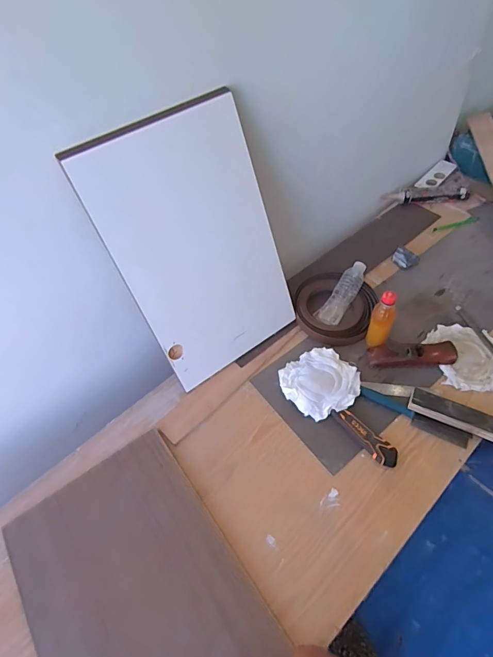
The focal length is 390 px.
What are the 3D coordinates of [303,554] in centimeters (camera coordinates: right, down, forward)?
(10.4, 41.0, 71.5)

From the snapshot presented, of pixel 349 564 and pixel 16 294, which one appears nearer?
pixel 349 564

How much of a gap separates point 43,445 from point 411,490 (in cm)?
98.8

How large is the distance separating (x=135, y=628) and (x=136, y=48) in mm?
975

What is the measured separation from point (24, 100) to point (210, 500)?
0.75 metres

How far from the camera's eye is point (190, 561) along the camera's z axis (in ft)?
2.35

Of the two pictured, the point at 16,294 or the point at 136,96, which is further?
the point at 16,294

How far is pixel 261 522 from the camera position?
29.67 inches

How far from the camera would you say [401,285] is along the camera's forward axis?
108.7 centimetres

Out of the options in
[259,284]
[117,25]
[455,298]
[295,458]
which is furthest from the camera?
[455,298]

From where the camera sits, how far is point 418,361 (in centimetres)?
92.4

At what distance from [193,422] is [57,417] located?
498 millimetres

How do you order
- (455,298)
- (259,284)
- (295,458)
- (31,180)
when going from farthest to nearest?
(455,298) > (259,284) > (295,458) > (31,180)

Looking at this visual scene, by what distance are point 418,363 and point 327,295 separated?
0.28 metres

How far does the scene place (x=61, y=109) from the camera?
0.64 metres

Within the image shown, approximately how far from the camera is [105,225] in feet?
2.28

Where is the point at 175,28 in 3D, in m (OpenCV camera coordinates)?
(-0.124, -0.523, 0.686)

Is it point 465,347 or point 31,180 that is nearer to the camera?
point 31,180

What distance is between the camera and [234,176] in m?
0.79

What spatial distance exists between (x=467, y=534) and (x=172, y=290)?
1.20m

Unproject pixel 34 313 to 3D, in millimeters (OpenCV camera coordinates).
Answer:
(-489, -34, 909)

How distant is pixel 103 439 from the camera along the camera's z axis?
2.921 feet

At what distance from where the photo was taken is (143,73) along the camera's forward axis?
0.70 meters
